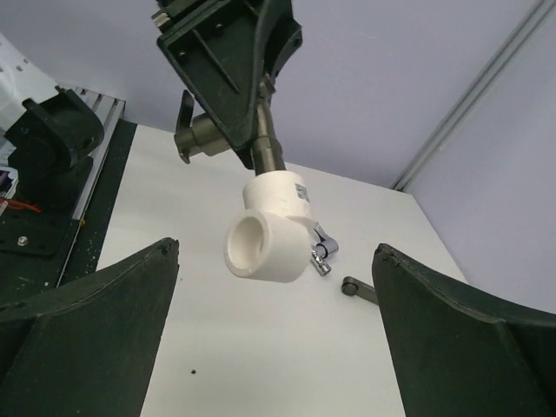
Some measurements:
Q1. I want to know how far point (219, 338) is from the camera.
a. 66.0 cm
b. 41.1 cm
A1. b.

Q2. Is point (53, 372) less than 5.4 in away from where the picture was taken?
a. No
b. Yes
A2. b.

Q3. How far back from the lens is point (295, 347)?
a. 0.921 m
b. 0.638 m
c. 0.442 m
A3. c.

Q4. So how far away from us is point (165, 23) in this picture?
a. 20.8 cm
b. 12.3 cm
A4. a.

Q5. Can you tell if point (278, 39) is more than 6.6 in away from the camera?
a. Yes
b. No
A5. a.

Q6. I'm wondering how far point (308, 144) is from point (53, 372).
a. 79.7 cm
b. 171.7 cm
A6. a.

